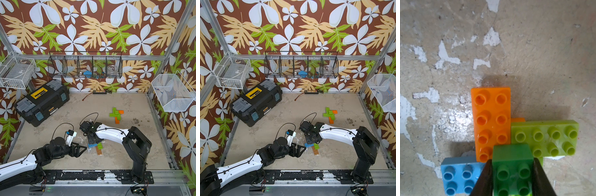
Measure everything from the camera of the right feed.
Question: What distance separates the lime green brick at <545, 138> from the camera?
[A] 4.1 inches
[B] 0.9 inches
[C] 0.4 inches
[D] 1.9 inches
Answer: A

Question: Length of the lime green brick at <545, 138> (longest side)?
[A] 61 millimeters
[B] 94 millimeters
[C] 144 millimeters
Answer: A

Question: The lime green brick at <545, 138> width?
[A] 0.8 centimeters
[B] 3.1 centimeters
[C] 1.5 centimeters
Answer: B

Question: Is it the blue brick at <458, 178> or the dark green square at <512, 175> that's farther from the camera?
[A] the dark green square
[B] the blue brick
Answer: B

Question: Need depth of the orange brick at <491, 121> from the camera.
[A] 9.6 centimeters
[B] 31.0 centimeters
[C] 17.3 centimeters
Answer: A

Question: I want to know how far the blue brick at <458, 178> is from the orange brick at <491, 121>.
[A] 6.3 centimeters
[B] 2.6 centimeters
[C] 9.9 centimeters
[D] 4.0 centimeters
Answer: A

